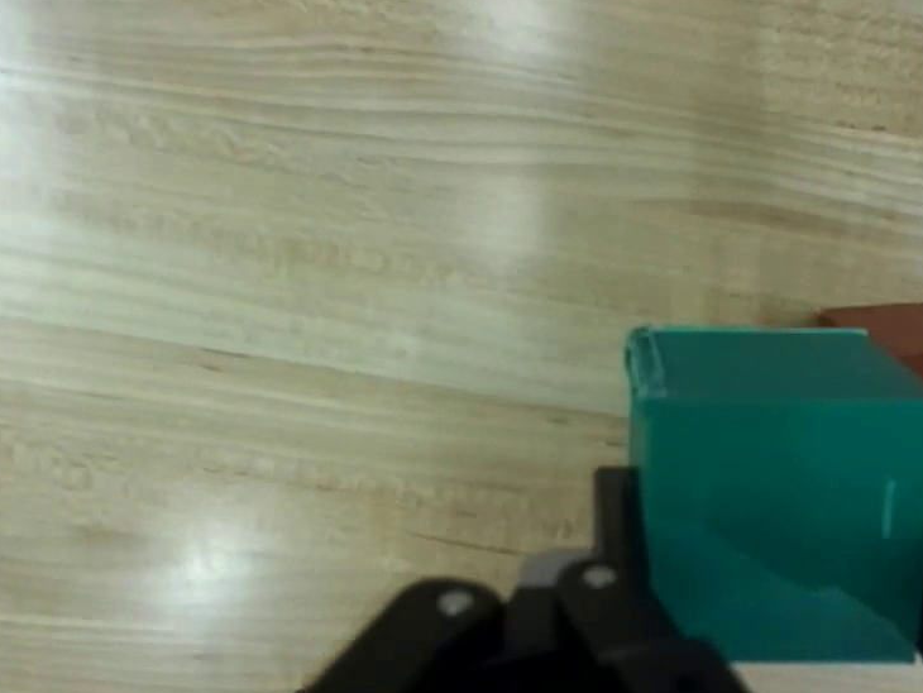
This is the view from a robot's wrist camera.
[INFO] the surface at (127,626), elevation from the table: 0.0 centimeters.
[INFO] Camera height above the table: 22.6 centimeters.
